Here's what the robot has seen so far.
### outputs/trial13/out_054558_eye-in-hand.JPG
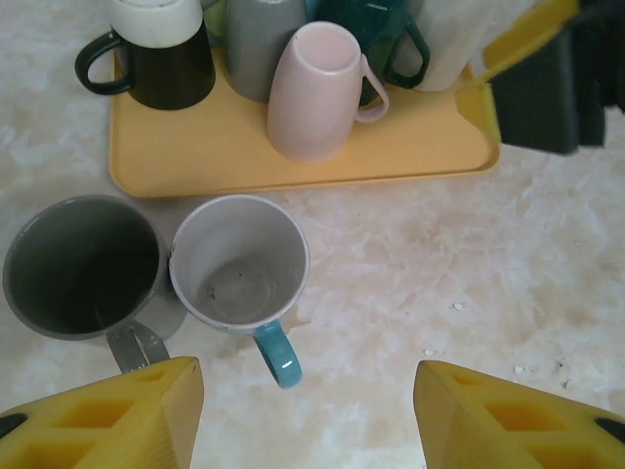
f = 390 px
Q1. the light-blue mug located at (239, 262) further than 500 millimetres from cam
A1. No

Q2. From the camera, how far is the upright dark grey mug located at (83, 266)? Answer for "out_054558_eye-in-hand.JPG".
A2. 258 millimetres

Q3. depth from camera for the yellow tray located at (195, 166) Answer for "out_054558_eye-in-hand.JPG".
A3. 352 millimetres

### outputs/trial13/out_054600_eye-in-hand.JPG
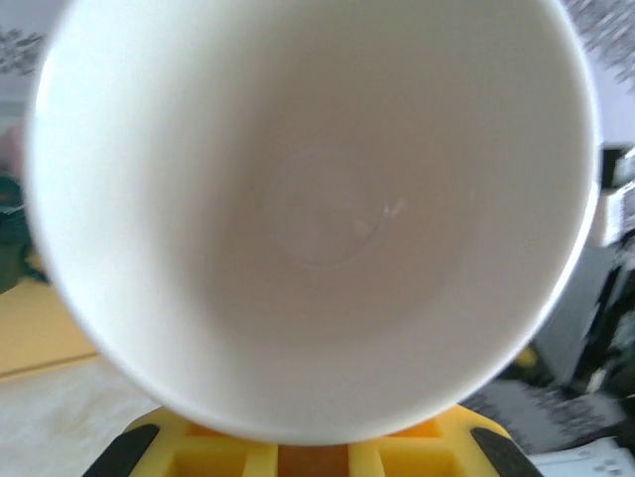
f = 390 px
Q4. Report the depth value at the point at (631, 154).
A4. 195 millimetres

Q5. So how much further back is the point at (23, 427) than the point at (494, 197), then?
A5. 269 millimetres

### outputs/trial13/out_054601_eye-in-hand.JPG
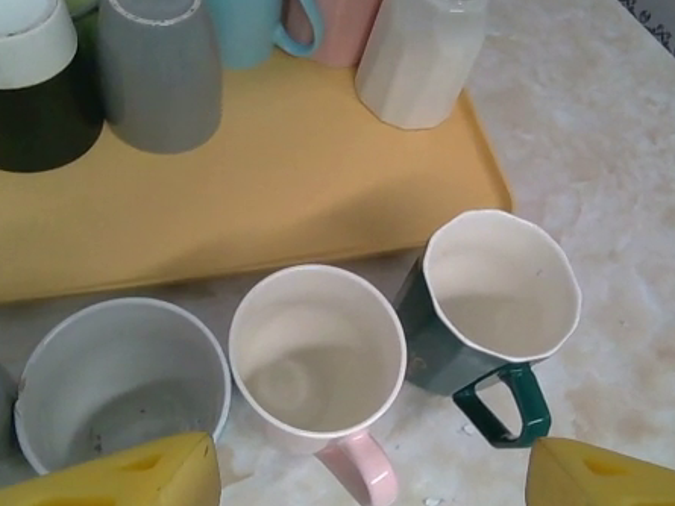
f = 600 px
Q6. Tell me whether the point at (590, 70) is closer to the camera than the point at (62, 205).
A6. No

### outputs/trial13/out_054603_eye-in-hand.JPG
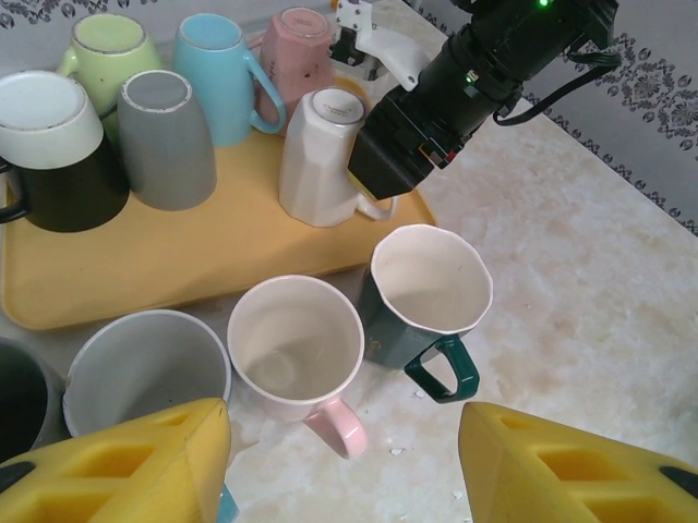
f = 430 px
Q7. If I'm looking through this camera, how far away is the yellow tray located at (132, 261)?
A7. 364 millimetres

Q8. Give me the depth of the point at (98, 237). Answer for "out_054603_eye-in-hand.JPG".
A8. 370 millimetres

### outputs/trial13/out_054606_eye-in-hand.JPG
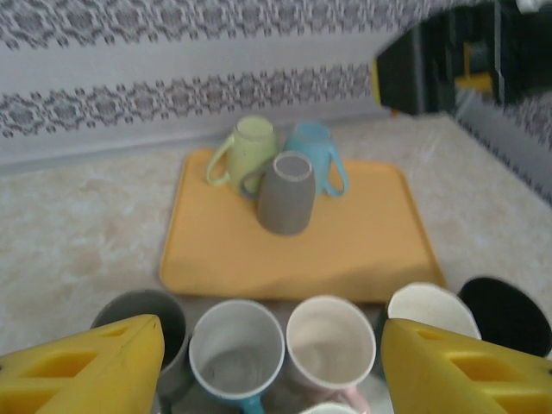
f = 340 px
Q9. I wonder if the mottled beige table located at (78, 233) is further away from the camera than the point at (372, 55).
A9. No

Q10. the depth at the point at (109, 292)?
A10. 415 millimetres

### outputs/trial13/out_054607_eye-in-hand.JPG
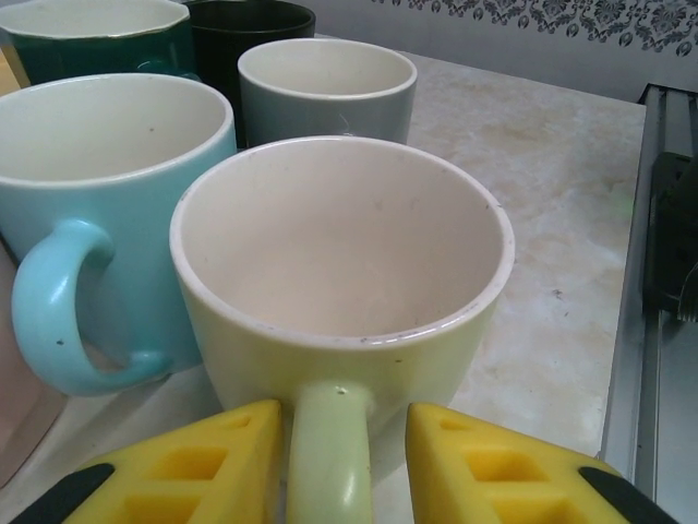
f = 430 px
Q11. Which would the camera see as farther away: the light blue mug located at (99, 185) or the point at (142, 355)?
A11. The point at (142, 355)

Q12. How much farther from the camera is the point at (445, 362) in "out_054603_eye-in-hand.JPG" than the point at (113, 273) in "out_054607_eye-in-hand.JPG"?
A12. 249 millimetres

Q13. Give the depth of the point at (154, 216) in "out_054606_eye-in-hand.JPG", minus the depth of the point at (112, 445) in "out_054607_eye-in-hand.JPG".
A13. 337 millimetres

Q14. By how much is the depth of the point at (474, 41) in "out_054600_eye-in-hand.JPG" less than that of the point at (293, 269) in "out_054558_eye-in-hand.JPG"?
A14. 183 millimetres

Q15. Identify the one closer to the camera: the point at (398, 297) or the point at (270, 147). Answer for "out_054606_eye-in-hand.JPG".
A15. The point at (398, 297)

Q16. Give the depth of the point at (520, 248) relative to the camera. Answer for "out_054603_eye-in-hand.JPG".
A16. 464 millimetres

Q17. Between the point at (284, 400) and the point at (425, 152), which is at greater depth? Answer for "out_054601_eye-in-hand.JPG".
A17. The point at (425, 152)

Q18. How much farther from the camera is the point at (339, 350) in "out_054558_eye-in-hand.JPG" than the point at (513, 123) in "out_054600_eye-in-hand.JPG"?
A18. 247 millimetres

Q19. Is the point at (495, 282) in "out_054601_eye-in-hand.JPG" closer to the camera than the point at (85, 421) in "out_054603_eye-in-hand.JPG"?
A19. No

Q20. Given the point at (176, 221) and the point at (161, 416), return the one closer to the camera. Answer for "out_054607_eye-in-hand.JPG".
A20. The point at (176, 221)

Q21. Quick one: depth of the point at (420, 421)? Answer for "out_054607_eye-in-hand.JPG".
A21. 81 millimetres

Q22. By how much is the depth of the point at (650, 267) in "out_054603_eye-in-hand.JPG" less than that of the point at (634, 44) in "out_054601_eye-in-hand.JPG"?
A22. 103 millimetres

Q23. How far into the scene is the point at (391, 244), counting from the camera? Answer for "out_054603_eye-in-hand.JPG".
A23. 298 millimetres

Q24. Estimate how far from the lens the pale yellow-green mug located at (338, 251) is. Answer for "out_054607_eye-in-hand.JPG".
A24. 153 millimetres

